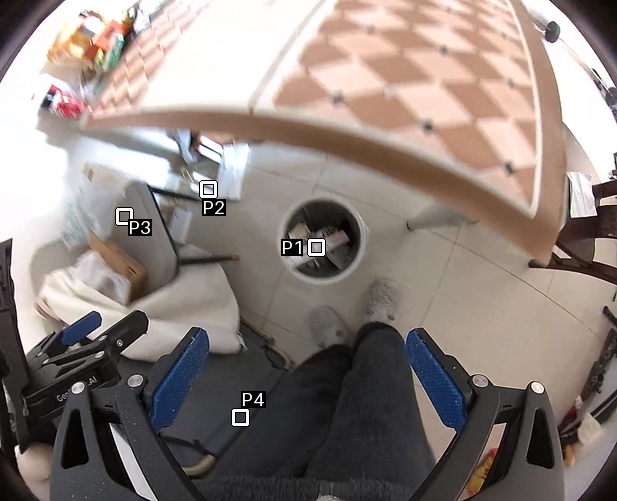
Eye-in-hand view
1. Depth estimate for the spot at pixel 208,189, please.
roughly 98.1 cm
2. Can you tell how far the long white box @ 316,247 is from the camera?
roughly 69.0 cm
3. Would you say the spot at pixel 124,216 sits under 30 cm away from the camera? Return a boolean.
false
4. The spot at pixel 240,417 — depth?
roughly 59.0 cm
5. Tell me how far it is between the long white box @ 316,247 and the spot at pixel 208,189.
roughly 62.3 cm
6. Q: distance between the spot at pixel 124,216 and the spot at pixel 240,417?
roughly 76.1 cm
